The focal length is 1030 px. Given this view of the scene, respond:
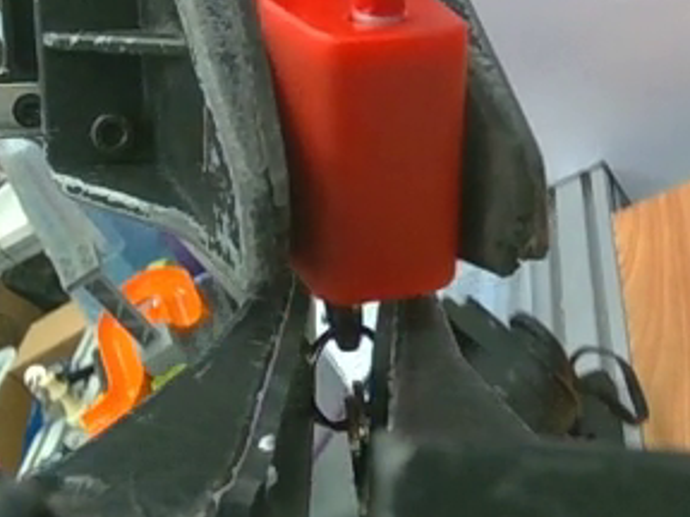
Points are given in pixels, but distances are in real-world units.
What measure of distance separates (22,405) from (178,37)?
1.013 meters

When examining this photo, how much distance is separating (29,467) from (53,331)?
266 mm

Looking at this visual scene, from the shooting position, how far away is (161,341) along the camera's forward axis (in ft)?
2.793

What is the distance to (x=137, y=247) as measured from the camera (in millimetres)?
959

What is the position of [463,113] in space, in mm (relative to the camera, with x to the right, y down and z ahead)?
(12, -15, 107)

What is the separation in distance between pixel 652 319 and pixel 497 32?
226 mm

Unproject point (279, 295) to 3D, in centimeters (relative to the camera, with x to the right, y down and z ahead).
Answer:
(-0.7, 0.4, 11.3)

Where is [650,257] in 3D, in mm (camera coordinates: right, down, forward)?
(198, -2, 662)

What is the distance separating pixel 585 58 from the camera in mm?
704

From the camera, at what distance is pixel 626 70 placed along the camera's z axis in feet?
2.312

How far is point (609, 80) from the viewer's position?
71.2 centimetres

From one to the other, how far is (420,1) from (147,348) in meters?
0.768

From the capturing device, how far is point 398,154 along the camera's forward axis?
10.5 cm

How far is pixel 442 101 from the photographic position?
0.340ft

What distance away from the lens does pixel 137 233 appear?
3.156 feet

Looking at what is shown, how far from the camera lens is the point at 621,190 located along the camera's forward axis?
76.4 cm

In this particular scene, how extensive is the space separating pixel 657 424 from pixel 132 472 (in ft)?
1.718

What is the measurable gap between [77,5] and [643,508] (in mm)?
145
